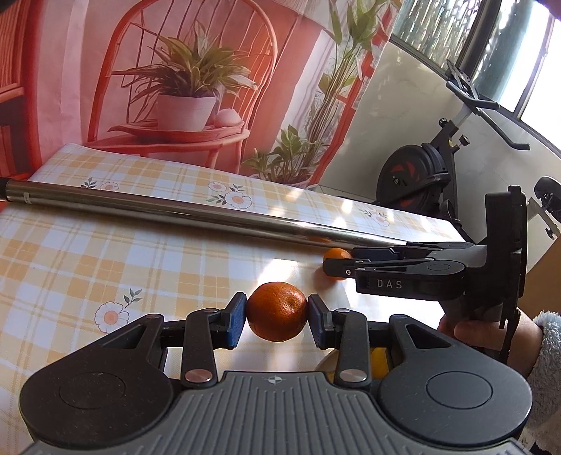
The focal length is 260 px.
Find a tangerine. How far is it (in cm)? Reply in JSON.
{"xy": [275, 308], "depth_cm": 12.7}
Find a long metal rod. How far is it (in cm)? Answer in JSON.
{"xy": [92, 201], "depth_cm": 23.7}
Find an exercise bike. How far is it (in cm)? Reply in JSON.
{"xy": [417, 177], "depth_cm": 115.5}
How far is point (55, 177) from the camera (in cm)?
26.5
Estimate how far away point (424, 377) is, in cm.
5.3
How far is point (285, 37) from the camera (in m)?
0.495
